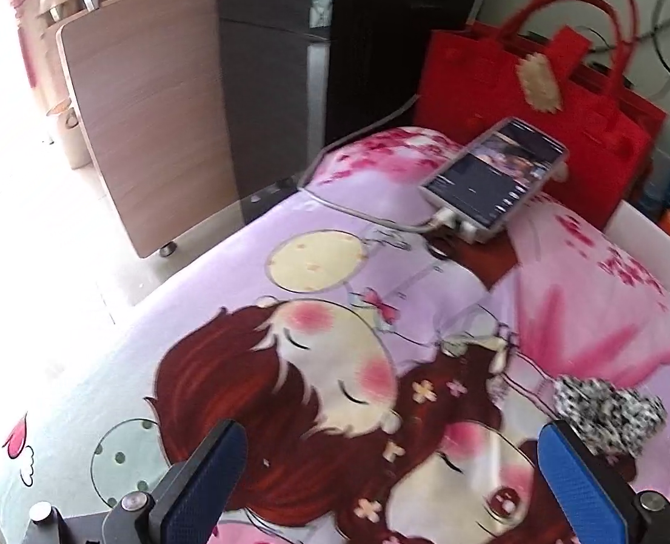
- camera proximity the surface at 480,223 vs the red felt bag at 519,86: the surface at 480,223
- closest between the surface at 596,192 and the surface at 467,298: the surface at 467,298
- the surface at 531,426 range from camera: 0.19 m
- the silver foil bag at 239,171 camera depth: silver foil bag not visible
